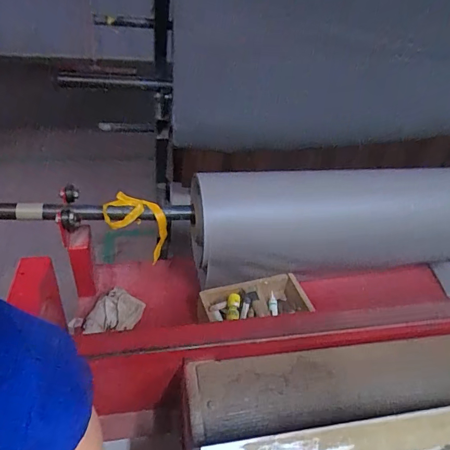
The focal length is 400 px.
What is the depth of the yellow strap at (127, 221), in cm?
84.5
